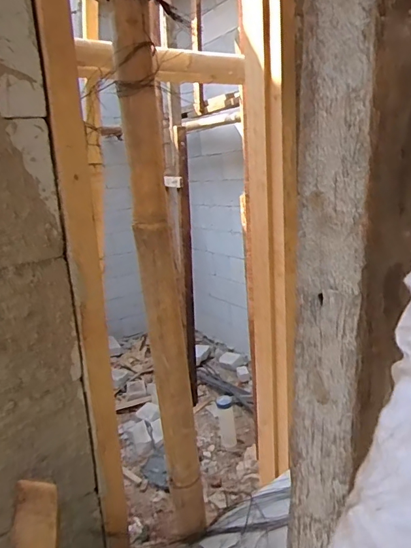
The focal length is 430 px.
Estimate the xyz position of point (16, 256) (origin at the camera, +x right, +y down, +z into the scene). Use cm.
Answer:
(-27.2, -2.6, 61.6)

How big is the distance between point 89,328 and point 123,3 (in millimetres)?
509

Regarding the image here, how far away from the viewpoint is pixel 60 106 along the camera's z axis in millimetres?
592

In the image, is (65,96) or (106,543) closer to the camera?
(65,96)

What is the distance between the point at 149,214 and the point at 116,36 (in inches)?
11.02

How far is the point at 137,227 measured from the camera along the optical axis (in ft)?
2.33

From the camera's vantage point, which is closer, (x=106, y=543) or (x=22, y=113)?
(x=22, y=113)

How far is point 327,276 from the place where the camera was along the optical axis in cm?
24.8

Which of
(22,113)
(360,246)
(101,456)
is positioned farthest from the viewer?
(101,456)

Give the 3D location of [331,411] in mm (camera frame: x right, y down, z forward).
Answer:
(74, 80, 259)

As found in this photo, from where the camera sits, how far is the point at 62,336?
2.202 ft

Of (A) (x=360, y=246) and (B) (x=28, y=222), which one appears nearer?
(A) (x=360, y=246)

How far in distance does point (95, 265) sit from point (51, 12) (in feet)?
1.17

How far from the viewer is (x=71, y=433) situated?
28.89 inches

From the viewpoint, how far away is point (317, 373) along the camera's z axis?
26.4 centimetres

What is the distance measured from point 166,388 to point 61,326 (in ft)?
0.74

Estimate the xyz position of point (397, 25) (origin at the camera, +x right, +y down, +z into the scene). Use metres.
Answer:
(0.094, -0.122, 0.209)

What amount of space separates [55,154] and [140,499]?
253.9cm

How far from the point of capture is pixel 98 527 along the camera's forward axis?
797 mm

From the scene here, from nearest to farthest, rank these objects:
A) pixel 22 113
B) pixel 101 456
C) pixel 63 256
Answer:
pixel 22 113, pixel 63 256, pixel 101 456

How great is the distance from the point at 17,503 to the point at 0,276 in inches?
12.43

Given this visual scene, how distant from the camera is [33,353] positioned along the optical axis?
0.66 meters

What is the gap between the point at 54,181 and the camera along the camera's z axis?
2.050 ft
